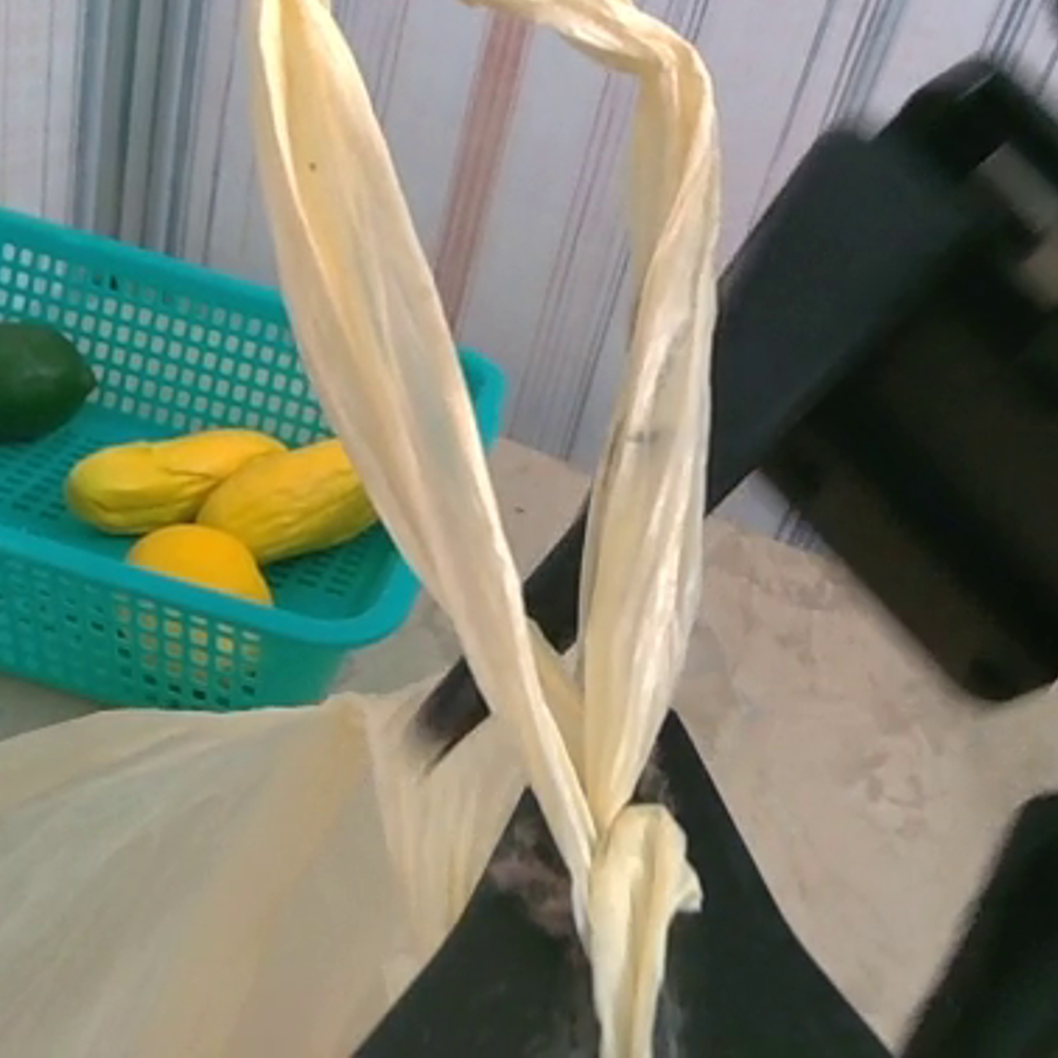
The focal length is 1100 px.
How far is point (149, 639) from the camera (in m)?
0.432
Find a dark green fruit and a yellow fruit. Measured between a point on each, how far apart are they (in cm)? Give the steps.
Dark green fruit: pixel (4, 384), depth ≈ 57.6 cm
Yellow fruit: pixel (289, 505), depth ≈ 55.4 cm
Gap across the image ≈ 17.0 cm
Depth gap = 57.6 - 55.4 = 2.2 cm
Straight-line distance = sqrt(gap across the image^2 + depth gap^2) = sqrt(17.0^2 + 2.2^2) = 17.1 cm
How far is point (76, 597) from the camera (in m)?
0.421
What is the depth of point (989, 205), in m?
0.131
